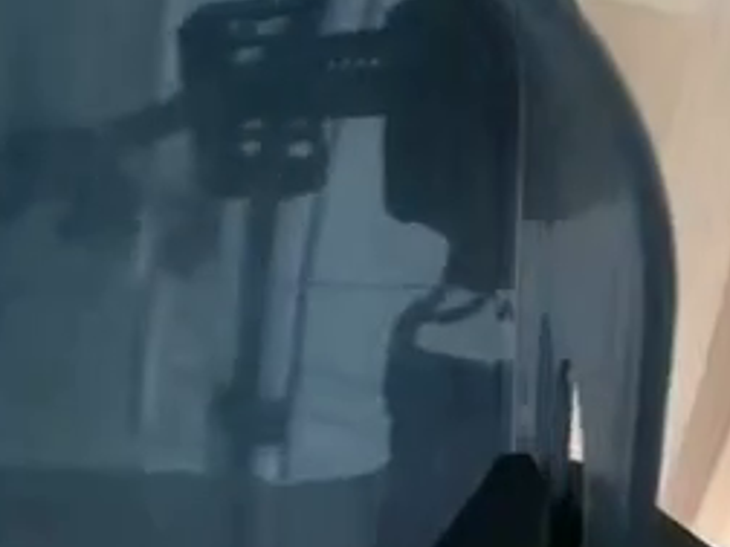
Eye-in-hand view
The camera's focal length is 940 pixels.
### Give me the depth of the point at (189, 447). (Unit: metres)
Approximately 0.239 metres.

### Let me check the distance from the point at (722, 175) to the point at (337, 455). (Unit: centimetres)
11.9 centimetres

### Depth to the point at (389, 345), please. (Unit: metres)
Looks like 0.229 metres.

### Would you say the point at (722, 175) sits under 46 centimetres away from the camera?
yes

